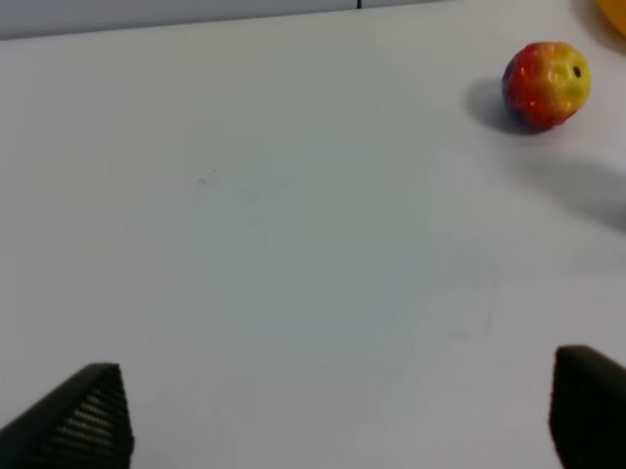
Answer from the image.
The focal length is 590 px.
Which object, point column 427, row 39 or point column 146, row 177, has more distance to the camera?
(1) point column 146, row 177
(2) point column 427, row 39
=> 2
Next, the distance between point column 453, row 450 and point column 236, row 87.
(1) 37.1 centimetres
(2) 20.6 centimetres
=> 1
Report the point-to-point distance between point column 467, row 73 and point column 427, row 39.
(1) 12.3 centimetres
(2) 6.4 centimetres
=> 2
